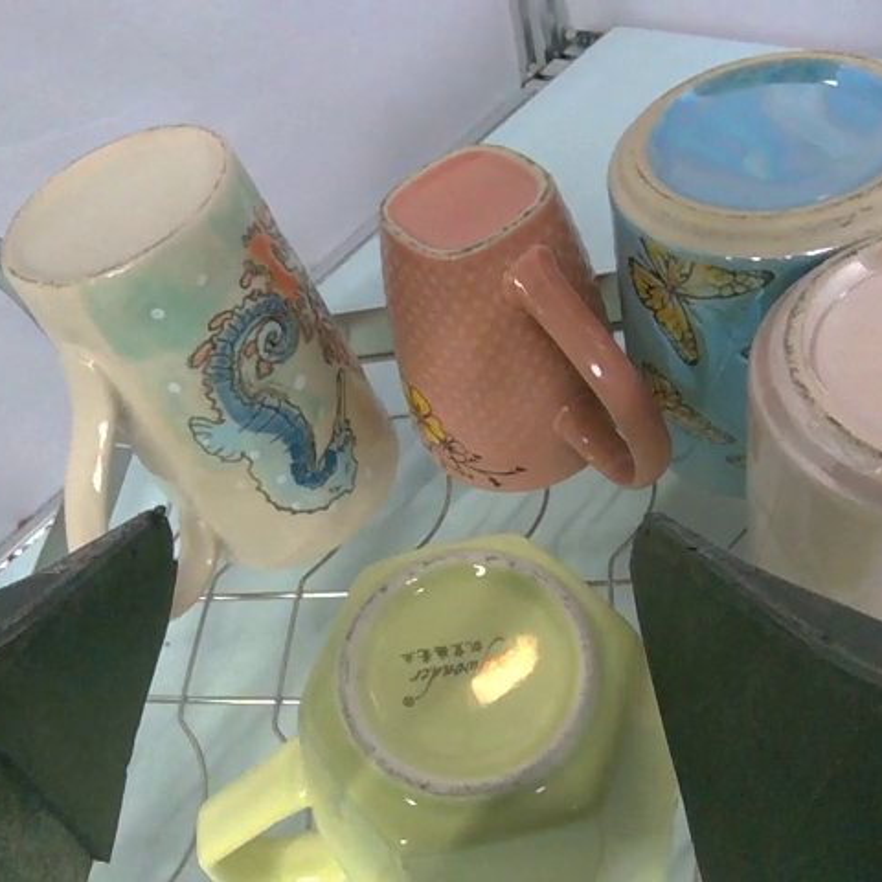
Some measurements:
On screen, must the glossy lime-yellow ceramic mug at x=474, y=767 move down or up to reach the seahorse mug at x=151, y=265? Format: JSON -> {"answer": "up"}
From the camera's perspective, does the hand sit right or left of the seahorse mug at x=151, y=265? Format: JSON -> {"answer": "right"}
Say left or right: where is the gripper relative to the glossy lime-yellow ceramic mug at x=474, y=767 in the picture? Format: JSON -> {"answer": "left"}
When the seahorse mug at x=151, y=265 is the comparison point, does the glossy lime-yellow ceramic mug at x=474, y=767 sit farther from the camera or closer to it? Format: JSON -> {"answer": "closer"}
